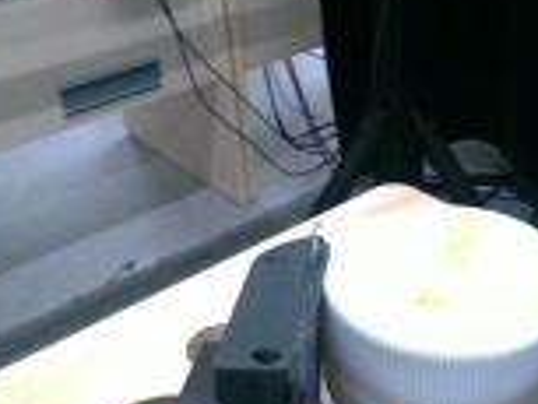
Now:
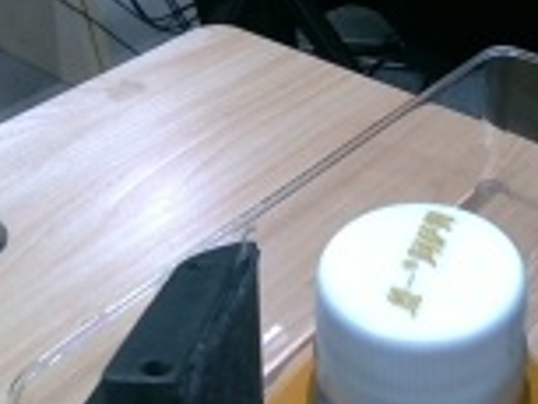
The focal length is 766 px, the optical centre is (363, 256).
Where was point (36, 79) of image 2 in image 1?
[187, 183]
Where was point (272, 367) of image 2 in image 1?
out of view
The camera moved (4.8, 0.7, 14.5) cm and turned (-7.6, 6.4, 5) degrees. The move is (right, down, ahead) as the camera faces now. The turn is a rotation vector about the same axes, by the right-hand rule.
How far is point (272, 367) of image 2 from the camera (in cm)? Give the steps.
Same point in image 1: out of view, so can't triangulate
Depth ≈ 31.3 cm
